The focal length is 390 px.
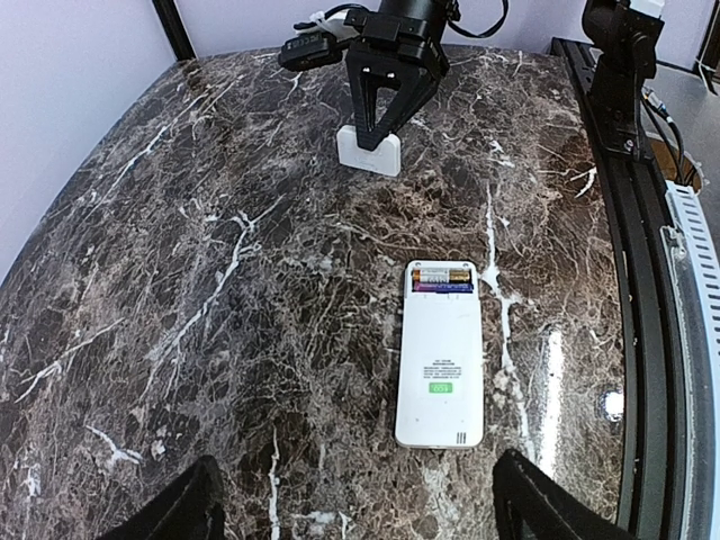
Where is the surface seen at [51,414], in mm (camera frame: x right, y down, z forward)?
(-283, 135, 270)

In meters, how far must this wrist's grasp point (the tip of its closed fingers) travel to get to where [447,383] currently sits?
0.152

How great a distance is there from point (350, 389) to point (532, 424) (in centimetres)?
12.7

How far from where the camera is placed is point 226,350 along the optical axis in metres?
0.286

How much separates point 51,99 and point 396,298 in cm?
60.0

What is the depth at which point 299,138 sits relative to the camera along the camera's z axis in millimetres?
416

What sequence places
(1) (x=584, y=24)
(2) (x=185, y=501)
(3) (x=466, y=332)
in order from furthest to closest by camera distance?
(1) (x=584, y=24), (3) (x=466, y=332), (2) (x=185, y=501)

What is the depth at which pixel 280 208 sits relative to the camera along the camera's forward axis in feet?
1.181

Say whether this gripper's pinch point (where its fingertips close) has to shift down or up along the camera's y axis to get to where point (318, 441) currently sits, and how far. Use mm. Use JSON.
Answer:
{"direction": "down", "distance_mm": 59}

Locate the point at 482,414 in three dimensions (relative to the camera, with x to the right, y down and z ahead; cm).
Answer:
(8.1, 8.8, 21.8)

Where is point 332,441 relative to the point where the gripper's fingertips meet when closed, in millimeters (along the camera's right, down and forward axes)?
(-15, 58, 146)

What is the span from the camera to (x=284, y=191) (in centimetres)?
37.1

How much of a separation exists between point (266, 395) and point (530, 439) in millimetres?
185

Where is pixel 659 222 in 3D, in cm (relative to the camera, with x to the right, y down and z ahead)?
(29.7, -4.8, 28.7)

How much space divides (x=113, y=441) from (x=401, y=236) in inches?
11.72

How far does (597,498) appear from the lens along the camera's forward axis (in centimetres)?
18.6

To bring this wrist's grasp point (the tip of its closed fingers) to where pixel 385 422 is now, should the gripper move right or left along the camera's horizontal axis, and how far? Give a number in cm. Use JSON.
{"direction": "right", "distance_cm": 2.0}

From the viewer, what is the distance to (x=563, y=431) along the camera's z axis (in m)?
0.216

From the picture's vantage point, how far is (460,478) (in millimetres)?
213

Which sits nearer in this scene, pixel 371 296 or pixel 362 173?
pixel 371 296

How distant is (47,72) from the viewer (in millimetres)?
415

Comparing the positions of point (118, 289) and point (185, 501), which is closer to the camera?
point (185, 501)

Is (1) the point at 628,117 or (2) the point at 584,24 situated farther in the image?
(1) the point at 628,117

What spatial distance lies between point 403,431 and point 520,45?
2.082 ft

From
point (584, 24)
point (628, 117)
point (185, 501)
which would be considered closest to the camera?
point (185, 501)

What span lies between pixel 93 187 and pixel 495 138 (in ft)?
1.695

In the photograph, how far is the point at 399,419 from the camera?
0.226 meters
